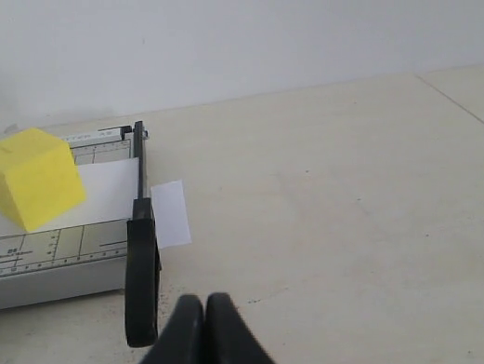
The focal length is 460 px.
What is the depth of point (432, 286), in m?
0.343
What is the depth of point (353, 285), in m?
0.352
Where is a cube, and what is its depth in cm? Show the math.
Position in the image: (29, 174)
Endpoints: (13, 136), (51, 219)
Apparent size = √((51 − 13)² + (219 − 136)²) = 91 px
True size ≈ 8.1 cm
Distance = focal length × true size ÷ apparent size = 460 × 8.1 ÷ 91 = 40.9 cm
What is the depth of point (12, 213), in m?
0.393
